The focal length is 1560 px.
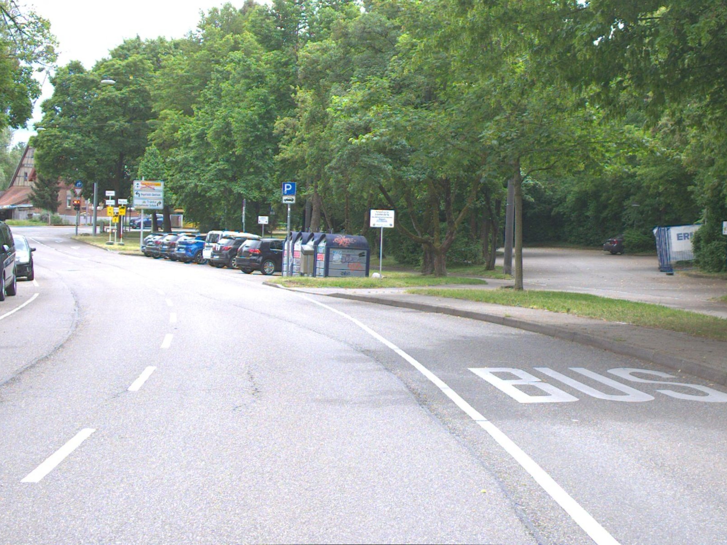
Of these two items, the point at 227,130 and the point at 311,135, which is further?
the point at 227,130

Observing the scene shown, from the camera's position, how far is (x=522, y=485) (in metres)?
9.87

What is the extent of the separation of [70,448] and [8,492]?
2.06 meters

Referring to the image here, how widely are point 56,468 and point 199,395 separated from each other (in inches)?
199

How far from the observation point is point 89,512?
8885mm

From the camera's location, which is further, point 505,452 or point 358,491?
point 505,452

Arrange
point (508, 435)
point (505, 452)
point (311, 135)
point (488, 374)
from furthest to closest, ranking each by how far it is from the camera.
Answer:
point (311, 135) > point (488, 374) > point (508, 435) > point (505, 452)

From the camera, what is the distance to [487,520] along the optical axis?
28.5 ft

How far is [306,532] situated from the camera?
327 inches

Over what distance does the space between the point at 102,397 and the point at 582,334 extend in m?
10.2

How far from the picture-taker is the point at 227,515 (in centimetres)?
881

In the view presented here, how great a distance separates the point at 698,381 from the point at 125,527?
10304mm

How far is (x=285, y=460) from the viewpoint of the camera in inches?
437

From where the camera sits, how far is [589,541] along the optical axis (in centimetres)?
819

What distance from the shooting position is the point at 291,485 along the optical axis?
9.83m

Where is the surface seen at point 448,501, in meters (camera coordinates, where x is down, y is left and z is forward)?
(1.37, -0.51, 9.35)

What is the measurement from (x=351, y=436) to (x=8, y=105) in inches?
1152

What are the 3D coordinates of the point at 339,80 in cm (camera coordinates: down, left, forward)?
(-670, 84, 5453)

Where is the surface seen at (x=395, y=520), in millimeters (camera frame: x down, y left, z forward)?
(1366, -181, 8650)

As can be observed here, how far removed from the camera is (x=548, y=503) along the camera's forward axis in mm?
9279

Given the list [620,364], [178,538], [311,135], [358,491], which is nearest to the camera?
[178,538]

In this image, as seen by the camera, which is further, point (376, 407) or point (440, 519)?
point (376, 407)

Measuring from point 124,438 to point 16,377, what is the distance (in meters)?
5.61
